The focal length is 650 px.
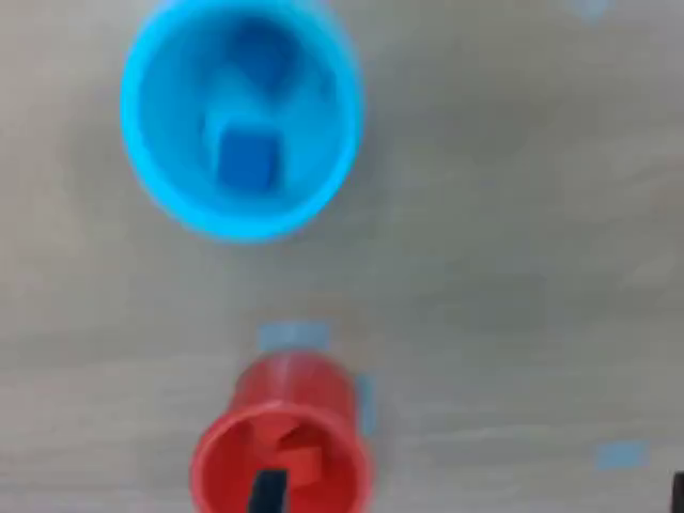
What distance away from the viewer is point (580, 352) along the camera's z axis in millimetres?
386

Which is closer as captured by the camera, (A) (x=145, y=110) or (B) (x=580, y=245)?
(A) (x=145, y=110)

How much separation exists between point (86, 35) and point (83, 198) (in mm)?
85

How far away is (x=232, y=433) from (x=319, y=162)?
16.6 centimetres

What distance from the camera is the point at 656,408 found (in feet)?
1.307

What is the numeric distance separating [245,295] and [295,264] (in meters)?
0.036

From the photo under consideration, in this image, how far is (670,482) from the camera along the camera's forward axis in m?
0.417

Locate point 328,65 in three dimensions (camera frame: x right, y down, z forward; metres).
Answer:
(-0.005, -0.078, 0.265)

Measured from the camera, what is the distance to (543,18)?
1.044 ft

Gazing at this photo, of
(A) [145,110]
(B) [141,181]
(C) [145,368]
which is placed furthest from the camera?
(C) [145,368]

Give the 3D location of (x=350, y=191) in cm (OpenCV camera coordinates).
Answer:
(0.5, -3.6, 35.3)

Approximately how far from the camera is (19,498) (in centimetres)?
43.4

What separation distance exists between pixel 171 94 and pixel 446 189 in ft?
0.486

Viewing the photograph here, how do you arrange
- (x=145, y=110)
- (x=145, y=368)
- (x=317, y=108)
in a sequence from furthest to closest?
(x=145, y=368), (x=317, y=108), (x=145, y=110)

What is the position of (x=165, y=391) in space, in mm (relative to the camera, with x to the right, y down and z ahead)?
(-108, 82, 402)

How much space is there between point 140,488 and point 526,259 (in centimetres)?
28.5

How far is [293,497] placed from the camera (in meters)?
0.397

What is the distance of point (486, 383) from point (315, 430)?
4.22 inches

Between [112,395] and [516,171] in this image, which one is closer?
[516,171]

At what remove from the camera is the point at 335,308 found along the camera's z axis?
1.244 ft

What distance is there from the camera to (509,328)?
38.1cm

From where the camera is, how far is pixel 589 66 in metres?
0.326

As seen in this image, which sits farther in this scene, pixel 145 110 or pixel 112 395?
pixel 112 395
